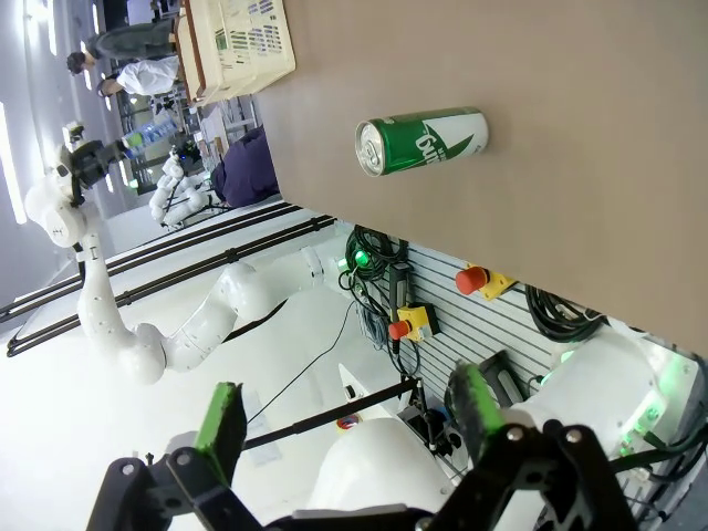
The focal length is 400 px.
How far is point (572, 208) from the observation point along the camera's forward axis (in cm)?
32.5

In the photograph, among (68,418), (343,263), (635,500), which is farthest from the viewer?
(68,418)

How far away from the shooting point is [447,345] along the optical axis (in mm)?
879

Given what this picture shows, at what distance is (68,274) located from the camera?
10.687 ft

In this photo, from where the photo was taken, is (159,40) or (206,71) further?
(159,40)

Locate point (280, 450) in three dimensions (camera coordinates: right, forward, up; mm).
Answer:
(-326, 1665, -801)

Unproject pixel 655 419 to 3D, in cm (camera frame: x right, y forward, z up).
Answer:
(37.6, 37.0, -18.2)

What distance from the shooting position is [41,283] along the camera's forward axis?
2748mm

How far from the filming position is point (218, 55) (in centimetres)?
67.8

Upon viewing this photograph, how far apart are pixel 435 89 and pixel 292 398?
5.277 feet

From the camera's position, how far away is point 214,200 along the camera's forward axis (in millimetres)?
2943

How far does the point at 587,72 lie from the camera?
256 millimetres

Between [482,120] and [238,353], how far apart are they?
1.582 m

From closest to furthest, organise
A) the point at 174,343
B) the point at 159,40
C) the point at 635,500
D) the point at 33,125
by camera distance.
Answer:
the point at 635,500, the point at 174,343, the point at 159,40, the point at 33,125

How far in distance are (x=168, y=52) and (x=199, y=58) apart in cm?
266.8

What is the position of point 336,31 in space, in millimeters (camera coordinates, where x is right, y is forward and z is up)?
(-26, 573, 398)

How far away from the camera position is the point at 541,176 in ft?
1.129

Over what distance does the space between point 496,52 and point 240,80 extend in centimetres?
57.1

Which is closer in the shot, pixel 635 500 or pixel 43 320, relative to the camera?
pixel 635 500

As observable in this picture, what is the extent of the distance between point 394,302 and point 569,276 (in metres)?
0.612

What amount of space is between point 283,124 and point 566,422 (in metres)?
0.893

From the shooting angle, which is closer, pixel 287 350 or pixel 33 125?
pixel 287 350

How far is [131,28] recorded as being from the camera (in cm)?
224.9
